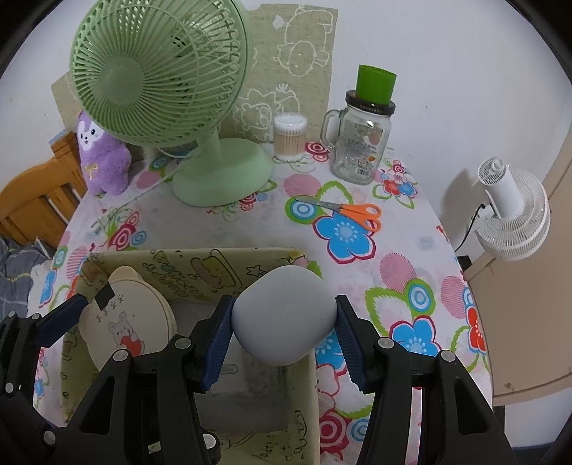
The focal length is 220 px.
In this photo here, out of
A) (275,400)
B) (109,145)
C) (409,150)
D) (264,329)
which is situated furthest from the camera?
(409,150)

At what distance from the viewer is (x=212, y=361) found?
0.242 ft

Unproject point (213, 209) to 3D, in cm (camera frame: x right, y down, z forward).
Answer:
(-10.3, -5.2, 30.5)

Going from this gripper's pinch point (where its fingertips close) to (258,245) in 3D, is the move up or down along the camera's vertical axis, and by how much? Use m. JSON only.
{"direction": "up", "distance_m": 0.036}

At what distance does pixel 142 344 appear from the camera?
0.102 m

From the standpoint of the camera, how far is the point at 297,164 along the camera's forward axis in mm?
364

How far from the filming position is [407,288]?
0.774ft

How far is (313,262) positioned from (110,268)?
0.710ft

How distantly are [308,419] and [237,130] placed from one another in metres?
0.451

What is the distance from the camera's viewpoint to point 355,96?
238 mm

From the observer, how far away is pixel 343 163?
31.5 centimetres

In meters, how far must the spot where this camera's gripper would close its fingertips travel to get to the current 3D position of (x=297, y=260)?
0.034

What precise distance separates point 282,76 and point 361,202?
260 millimetres

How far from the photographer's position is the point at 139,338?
0.103m

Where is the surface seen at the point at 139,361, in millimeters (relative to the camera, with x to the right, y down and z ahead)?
(-56, 45, 63)

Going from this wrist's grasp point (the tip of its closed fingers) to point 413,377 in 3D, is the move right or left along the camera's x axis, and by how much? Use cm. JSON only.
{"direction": "right", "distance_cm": 4.5}

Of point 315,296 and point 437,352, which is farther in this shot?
point 437,352

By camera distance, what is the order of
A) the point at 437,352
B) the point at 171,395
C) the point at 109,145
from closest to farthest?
the point at 171,395 < the point at 437,352 < the point at 109,145

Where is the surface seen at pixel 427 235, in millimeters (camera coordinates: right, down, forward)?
(217, -15, 283)

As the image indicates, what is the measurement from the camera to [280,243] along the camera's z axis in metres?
0.271

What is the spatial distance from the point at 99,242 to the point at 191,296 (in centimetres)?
23.8

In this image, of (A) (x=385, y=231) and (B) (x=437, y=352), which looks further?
(A) (x=385, y=231)

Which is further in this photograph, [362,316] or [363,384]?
[362,316]

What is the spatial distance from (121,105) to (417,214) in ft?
1.357

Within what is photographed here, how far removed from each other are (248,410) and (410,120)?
571mm

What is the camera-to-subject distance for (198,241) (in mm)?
273

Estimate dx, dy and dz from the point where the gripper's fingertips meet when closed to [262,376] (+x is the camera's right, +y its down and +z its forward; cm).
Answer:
(-2.0, 8.2, 4.4)
